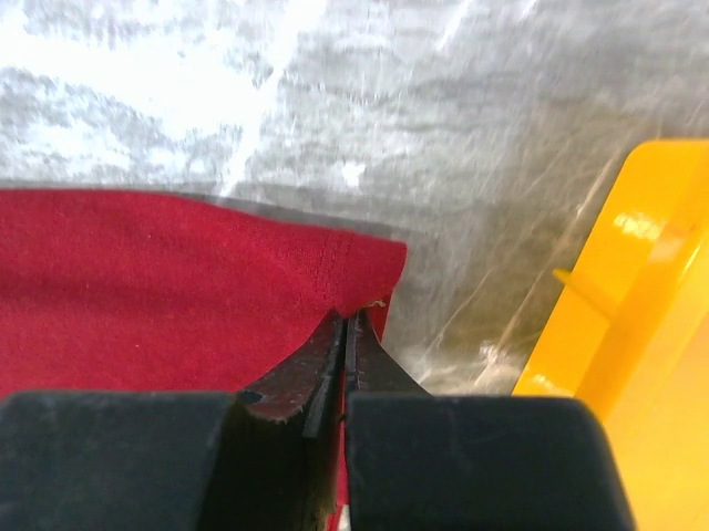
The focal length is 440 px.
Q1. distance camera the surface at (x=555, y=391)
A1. 139 millimetres.

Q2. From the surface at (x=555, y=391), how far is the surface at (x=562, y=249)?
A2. 50 millimetres.

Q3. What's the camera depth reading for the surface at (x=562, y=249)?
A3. 156 millimetres.

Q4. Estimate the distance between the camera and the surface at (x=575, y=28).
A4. 132 millimetres.

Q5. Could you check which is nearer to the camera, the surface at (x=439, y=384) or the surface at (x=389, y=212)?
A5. The surface at (x=389, y=212).

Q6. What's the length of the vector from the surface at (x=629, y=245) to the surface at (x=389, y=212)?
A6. 74 millimetres.

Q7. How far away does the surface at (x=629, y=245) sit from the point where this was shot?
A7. 123 millimetres.

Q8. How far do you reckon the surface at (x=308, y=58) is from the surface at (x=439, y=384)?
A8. 129 millimetres.

